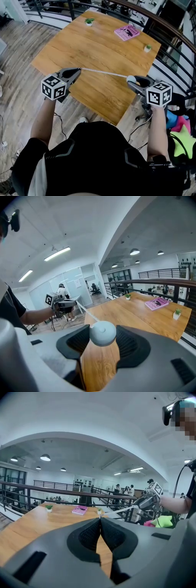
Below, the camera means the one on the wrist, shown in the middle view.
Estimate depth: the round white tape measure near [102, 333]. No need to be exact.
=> 0.1 m.
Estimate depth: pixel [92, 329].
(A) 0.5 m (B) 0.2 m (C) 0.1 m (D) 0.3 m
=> C
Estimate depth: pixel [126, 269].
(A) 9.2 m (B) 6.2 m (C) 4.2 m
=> B
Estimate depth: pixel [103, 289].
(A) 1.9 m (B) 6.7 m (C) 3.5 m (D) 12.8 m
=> C
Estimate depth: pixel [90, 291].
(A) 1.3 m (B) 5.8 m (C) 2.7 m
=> B
